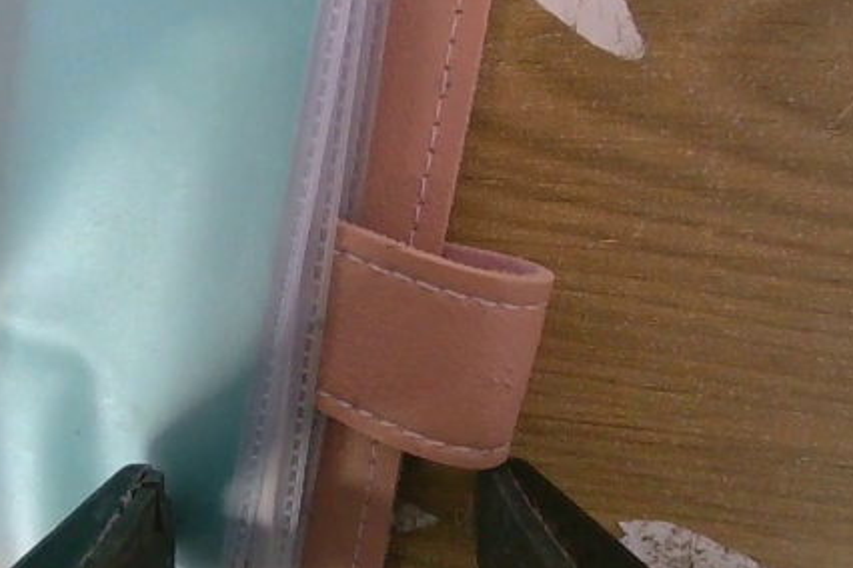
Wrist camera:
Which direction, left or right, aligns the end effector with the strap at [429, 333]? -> Right.
